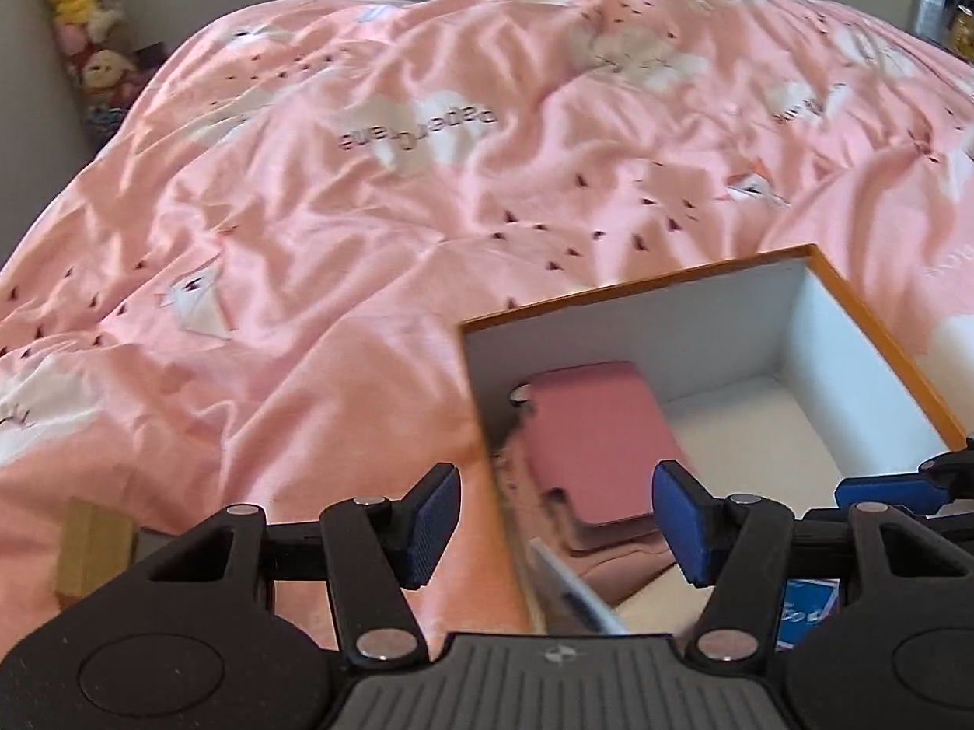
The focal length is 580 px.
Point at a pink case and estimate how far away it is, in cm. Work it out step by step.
Position in the image: (596, 434)
Opposite edges: (527, 459), (669, 430)
Apparent span = √((669 - 527)² + (459 - 430)²) = 145 px
Physical span ≈ 7.8 cm
Distance = focal length × physical span / apparent span = 580 × 7.8 / 145 = 31.2 cm
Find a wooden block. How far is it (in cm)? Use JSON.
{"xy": [99, 539], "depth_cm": 22.1}
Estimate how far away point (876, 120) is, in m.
0.604
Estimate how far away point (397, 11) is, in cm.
87.4
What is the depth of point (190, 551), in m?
0.074
